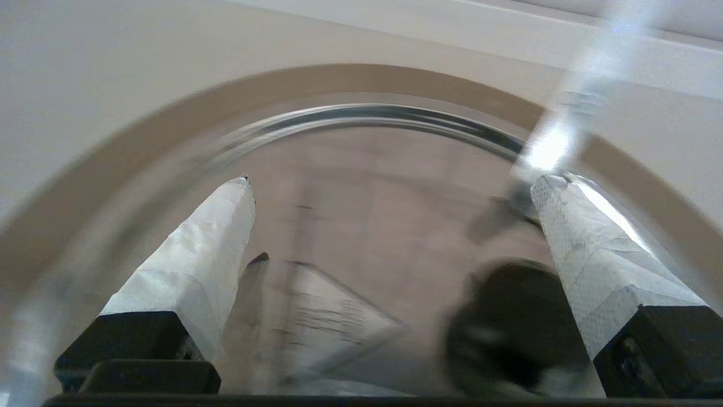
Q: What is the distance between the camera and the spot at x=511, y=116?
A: 20.2 centimeters
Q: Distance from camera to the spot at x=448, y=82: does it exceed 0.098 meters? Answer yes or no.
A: yes
